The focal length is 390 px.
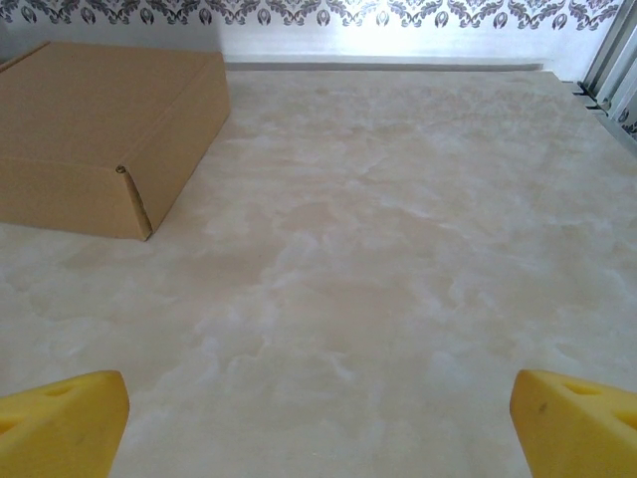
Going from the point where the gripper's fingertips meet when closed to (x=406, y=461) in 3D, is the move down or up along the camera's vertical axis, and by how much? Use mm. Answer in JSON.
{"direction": "down", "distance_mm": 52}

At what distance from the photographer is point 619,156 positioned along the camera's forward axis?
30.2 centimetres

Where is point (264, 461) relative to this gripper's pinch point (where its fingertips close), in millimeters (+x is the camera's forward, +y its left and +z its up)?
(62, 22, -52)

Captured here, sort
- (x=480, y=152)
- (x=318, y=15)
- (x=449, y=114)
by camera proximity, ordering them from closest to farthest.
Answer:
(x=480, y=152), (x=449, y=114), (x=318, y=15)

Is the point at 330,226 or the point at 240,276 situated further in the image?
the point at 330,226

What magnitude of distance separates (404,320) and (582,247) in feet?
0.418

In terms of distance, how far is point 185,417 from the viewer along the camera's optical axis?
16.7cm

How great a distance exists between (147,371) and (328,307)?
0.092m

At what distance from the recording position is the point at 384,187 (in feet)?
0.898

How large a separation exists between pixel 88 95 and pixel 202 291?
162mm

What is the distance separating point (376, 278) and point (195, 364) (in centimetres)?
10.4

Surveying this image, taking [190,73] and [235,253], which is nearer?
[235,253]

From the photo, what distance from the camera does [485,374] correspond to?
7.11 inches

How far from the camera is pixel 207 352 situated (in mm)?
188

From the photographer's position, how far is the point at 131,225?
0.230 meters

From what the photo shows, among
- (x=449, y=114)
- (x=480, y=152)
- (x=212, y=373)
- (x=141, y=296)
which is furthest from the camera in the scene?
(x=449, y=114)

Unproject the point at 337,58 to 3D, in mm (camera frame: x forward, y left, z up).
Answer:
(419, -21, 199)

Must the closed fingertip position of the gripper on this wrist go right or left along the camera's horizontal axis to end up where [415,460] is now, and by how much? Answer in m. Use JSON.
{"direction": "right", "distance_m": 0.038}

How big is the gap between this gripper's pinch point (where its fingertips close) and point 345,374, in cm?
9.2

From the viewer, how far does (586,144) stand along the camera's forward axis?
1.026 feet

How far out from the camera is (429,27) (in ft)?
1.300

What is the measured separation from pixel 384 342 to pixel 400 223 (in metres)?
0.086

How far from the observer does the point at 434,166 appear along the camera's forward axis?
0.290 metres

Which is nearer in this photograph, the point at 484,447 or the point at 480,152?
the point at 484,447

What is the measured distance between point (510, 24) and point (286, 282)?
0.368 metres

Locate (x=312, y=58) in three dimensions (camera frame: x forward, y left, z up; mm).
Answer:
(419, 7, 199)

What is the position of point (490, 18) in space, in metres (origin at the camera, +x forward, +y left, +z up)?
(0.390, -0.173, 0.226)
